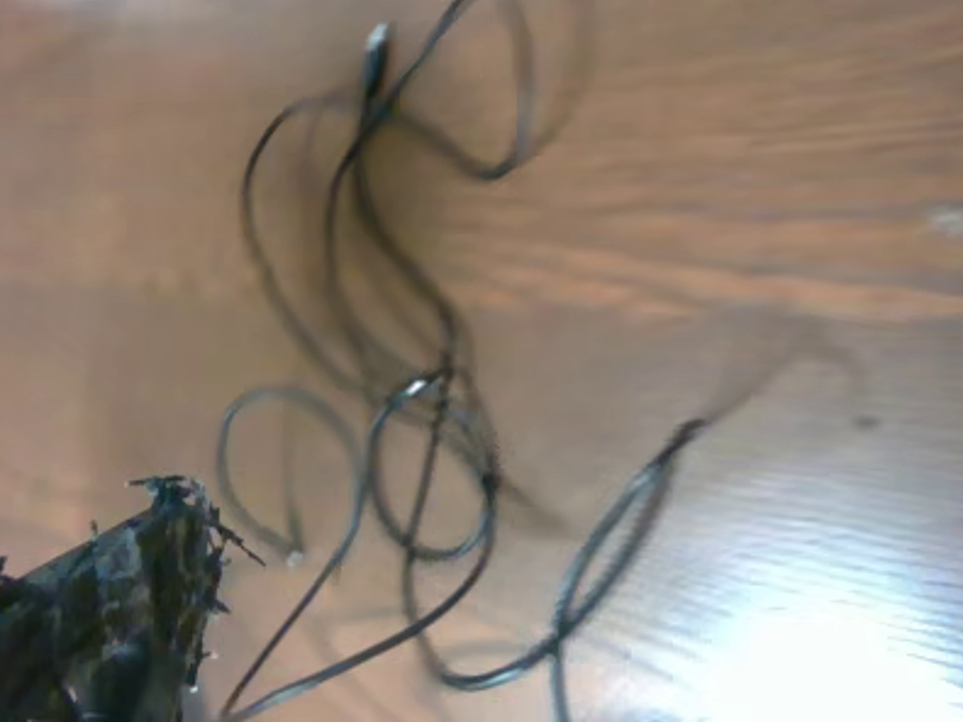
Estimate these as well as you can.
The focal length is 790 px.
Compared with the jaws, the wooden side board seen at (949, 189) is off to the right.
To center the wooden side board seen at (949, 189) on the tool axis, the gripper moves 14.9 centimetres to the right and 3.1 centimetres down.
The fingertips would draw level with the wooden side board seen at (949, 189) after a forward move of 24.3 centimetres.
